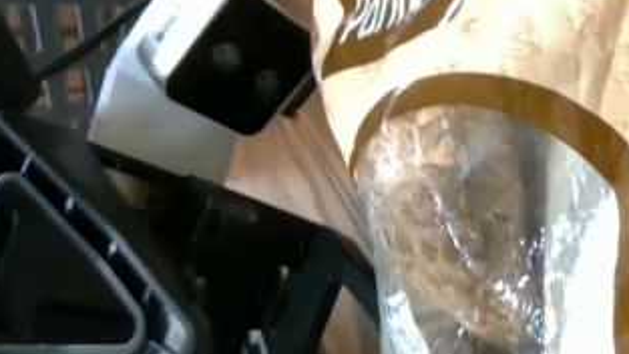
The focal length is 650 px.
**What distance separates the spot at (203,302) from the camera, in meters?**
0.234 meters

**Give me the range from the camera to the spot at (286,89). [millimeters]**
228 millimeters

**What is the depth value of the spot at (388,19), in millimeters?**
115 millimeters

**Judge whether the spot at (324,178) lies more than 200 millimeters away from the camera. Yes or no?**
yes

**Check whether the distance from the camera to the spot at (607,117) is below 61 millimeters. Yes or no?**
no

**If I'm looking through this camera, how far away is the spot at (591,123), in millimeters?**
86 millimeters

